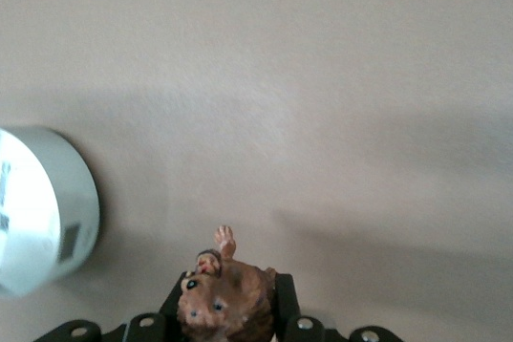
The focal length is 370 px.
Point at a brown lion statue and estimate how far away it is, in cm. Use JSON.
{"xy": [228, 303], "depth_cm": 11.1}
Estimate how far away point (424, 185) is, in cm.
20.3
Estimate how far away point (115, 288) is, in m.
0.266
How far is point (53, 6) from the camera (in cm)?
25.2
